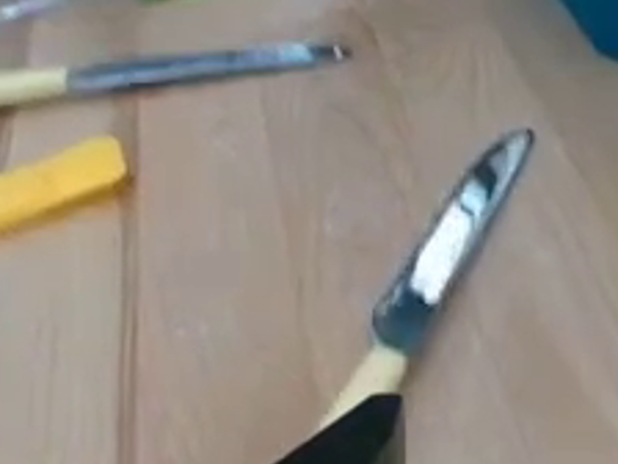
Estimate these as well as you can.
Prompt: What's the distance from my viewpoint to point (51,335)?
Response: Roughly 27.1 centimetres

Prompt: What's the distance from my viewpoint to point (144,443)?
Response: Roughly 23.4 centimetres

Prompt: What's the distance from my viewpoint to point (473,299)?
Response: Roughly 24.5 centimetres

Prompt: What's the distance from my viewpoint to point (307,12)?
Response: Roughly 38.4 centimetres

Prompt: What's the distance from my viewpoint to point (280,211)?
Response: Roughly 29.1 centimetres

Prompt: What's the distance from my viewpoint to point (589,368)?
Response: Roughly 21.9 centimetres

